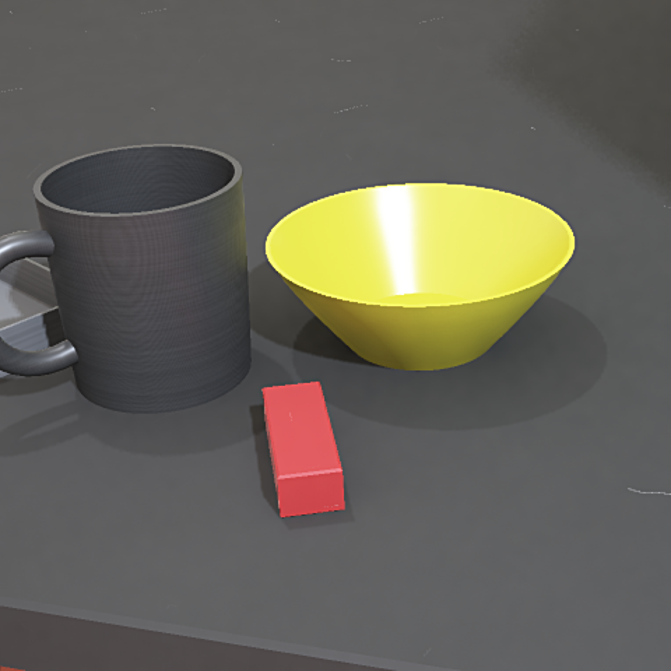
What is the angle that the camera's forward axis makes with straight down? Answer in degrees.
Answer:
about 62°
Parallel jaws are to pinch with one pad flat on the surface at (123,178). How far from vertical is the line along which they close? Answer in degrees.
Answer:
about 88°
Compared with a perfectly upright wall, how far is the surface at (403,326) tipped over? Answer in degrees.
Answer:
about 34°
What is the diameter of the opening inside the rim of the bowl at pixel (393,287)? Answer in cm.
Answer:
about 12 cm
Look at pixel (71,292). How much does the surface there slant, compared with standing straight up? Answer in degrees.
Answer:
about 2°
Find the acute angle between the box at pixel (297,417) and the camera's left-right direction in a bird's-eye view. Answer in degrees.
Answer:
about 82°
